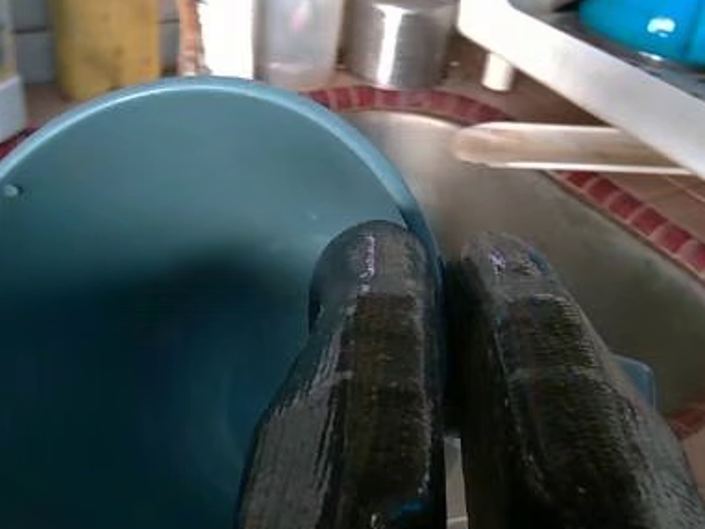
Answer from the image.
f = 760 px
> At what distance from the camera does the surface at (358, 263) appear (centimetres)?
About 8.4 centimetres.
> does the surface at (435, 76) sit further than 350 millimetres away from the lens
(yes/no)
yes
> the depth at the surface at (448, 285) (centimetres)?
It's about 9.7 centimetres away.
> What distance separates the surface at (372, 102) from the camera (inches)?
22.4 inches, roughly.
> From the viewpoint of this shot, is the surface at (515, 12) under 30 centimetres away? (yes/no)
no
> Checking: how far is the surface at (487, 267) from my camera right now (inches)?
It's about 3.5 inches away.
